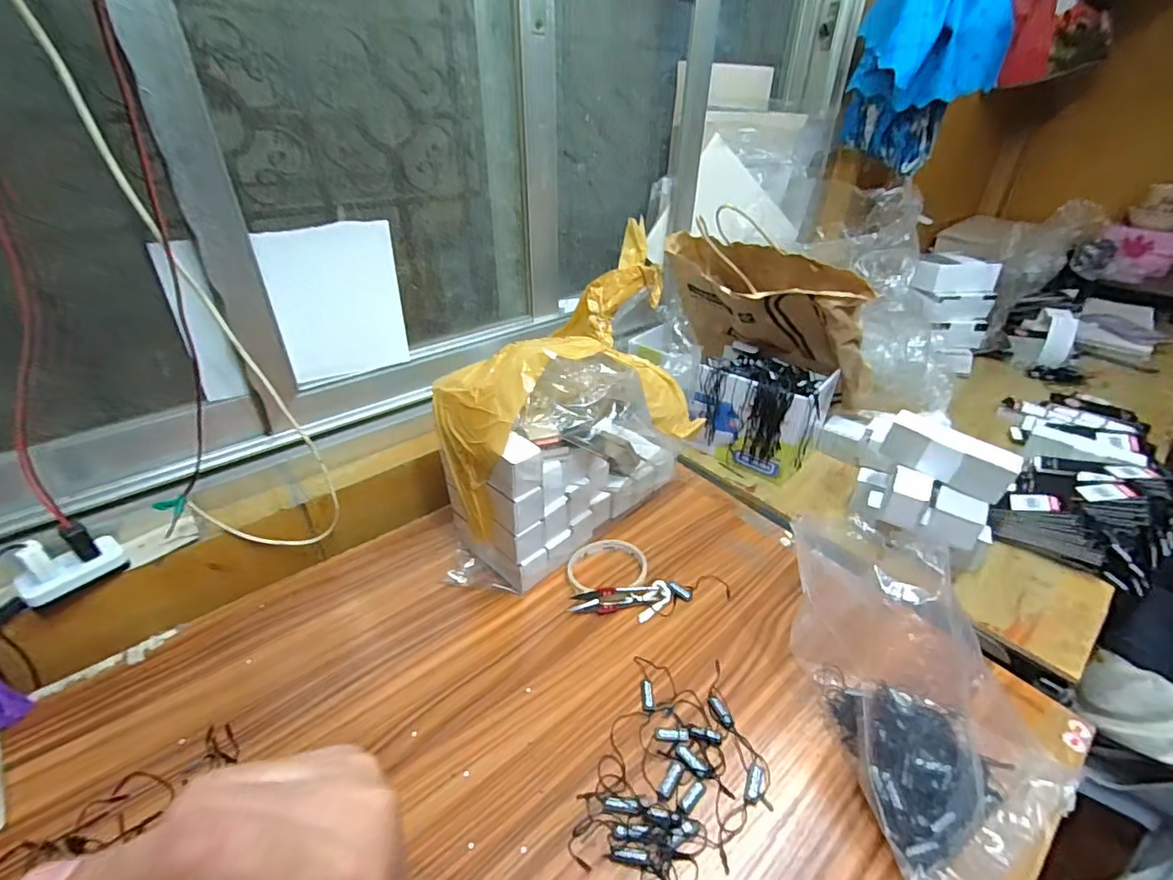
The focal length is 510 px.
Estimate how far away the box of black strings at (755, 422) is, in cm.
73.6
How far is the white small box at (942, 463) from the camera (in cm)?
56.5
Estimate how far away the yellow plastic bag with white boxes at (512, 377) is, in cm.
56.7
